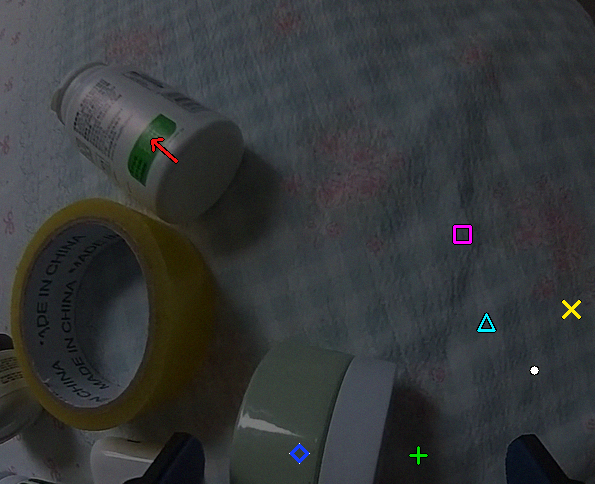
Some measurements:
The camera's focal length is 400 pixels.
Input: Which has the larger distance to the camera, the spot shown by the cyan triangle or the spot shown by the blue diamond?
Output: The spot shown by the cyan triangle
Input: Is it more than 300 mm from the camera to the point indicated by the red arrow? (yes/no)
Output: No
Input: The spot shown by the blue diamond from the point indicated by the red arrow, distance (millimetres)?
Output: 121 mm
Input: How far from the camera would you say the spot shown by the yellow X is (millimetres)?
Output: 142 mm
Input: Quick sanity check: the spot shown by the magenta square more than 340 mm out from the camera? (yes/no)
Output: No
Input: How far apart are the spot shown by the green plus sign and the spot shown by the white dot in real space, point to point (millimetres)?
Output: 63 mm
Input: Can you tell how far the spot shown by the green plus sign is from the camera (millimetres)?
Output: 143 mm
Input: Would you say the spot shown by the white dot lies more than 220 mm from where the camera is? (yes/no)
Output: No
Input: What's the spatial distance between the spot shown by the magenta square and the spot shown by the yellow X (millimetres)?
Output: 61 mm
